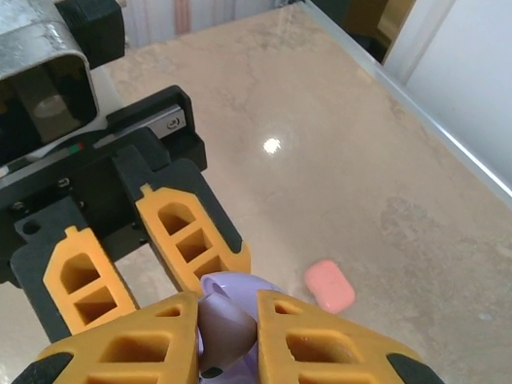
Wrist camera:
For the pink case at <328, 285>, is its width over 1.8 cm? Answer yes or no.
yes
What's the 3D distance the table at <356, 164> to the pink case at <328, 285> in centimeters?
The distance of the table at <356, 164> from the pink case at <328, 285> is about 20.4 cm.
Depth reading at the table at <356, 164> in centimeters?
The range from the camera to the table at <356, 164> is 57.0 cm.
